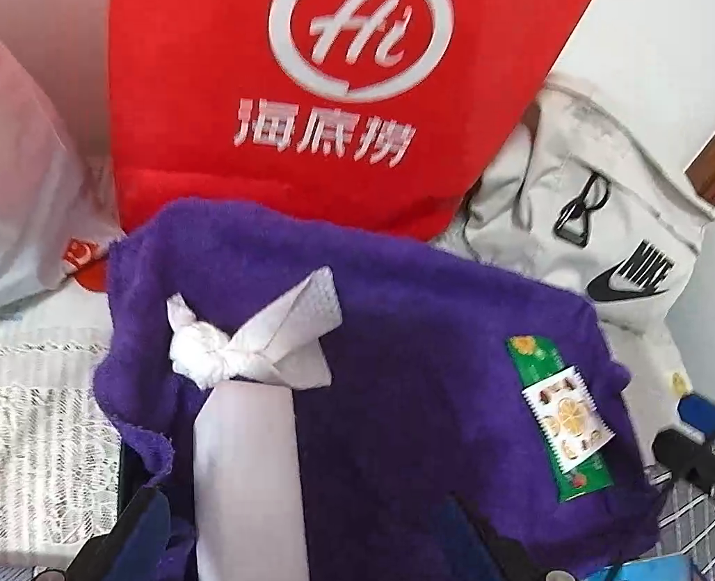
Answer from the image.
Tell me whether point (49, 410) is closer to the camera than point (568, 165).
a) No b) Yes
b)

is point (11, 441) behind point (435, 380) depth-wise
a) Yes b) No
b)

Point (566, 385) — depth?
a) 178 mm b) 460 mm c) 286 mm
c)

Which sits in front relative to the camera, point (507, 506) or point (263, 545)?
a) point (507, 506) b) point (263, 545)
b)

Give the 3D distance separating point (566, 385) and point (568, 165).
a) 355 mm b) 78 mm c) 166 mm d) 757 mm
c)

